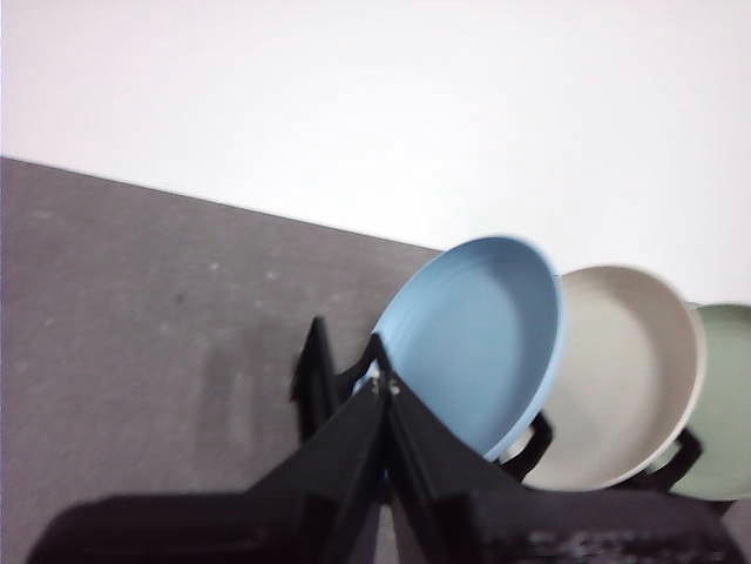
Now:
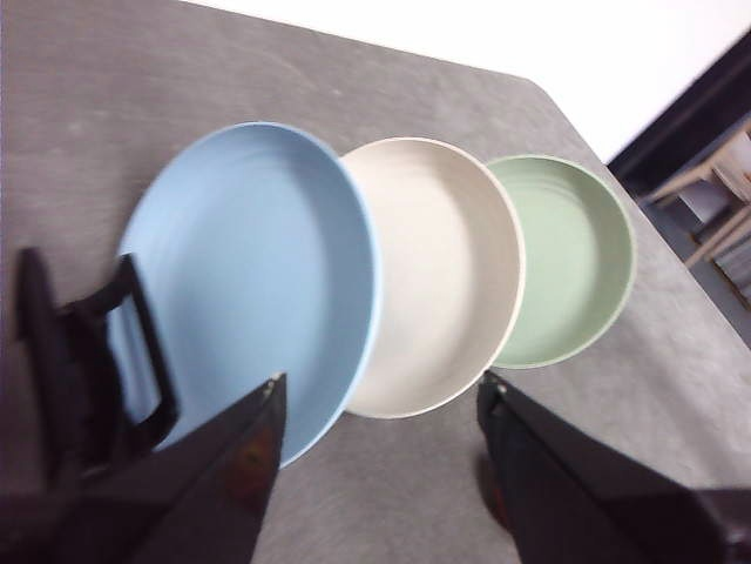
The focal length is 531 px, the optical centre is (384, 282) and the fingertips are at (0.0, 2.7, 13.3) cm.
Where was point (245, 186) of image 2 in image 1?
[462, 289]
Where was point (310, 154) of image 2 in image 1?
[518, 256]
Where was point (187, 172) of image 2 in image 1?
[419, 285]
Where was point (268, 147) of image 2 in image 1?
[481, 258]
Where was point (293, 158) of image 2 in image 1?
[501, 263]
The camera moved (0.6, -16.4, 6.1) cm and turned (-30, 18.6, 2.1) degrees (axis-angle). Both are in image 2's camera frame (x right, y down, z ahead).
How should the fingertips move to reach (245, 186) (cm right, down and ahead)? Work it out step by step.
In image 1: (462, 289)
Lens distortion: small
With the camera's turn undone = (462, 289) rotated by (30, -18.6, -2.1) degrees = (277, -19)
Parallax in y = -19 − 186 = -205 px
Pixels from centre = -19 − 282 = -301 px
Depth = (focal length × move down − pixels from centre × move ahead) / parallax = (531 × (-16.4) − (-301) × 6.1) / (-205) = (-8708.4 − (-1836.1)) / (-205) = -6872.3 / (-205) = 33.5 cm
Right of the camera = (x − centre x) × depth / focal length = (245 − 384) × 33.5 / 531 = -8.8 cm
Down from the camera = (y − centre y) × depth / focal length = (186 − 282) × 33.5 / 531 = -6.1 cm
From the fingertips = (right, down, depth) − fingertips = (-8.8, -6.1, 33.5) − (0.0, 2.7, 13.3) = (-8.8, -8.8, 20.2) cm
Would the fingertips close on that exact spot? no
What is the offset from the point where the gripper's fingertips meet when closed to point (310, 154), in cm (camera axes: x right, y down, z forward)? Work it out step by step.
In image 1: (518, 256)
Lens distortion: small
With the camera's turn undone = (518, 256) rotated by (30, -18.6, -2.1) degrees = (340, -59)
Parallax in y = -59 − 154 = -213 px
Pixels from centre = -59 − 282 = -341 px
Depth = (focal length × move down − pixels from centre × move ahead) / parallax = (531 × (-16.4) − (-341) × 6.1) / (-213) = (-8708.4 − (-2080.1)) / (-213) = -6628.3 / (-213) = 31.1 cm
Right of the camera = (x − centre x) × depth / focal length = (310 − 384) × 31.1 / 531 = -4.3 cm
Down from the camera = (y − centre y) × depth / focal length = (154 − 282) × 31.1 / 531 = -7.5 cm
From the fingertips = (right, down, depth) − fingertips = (-4.3, -7.5, 31.1) − (0.0, 2.7, 13.3) = (-4.3, -10.2, 17.8) cm
Would the fingertips close on that exact spot? no
